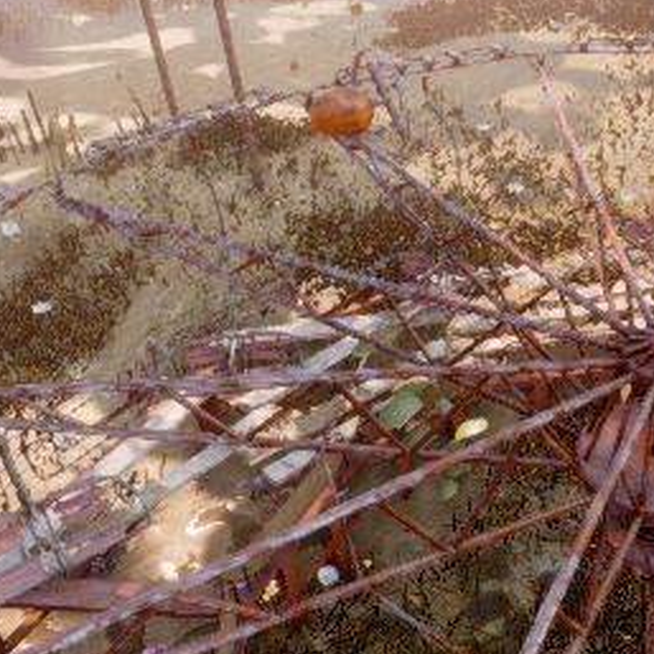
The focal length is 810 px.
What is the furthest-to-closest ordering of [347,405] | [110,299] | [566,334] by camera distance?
[110,299]
[347,405]
[566,334]

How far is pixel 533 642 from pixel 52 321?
11.5m

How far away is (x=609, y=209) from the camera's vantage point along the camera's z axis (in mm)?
13405

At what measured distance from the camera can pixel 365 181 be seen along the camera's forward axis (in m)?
14.8

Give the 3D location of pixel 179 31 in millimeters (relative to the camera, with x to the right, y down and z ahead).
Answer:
(-4286, -9189, 26113)

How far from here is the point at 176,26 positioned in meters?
26.8

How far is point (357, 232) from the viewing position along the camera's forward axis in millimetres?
13107

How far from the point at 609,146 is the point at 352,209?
18.5 ft

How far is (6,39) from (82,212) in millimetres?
21146

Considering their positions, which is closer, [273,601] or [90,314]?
[273,601]

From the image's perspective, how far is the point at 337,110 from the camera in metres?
7.35

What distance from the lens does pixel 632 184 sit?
14113 mm

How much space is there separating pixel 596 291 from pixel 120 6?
23896mm

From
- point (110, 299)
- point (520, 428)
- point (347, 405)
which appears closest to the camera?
point (520, 428)

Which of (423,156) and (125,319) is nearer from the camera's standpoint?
(125,319)

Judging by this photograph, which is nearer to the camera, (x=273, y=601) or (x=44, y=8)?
(x=273, y=601)

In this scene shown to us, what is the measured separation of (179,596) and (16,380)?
9631 millimetres

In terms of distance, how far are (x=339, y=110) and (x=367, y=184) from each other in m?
7.14

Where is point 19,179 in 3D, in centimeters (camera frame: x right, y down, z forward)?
(-555, -289, 1694)

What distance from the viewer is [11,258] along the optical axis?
15.0 meters

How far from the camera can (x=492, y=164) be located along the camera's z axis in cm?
1493

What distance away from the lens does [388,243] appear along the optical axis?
12.6m

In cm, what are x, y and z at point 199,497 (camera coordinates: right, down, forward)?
(-136, 195, 1035)
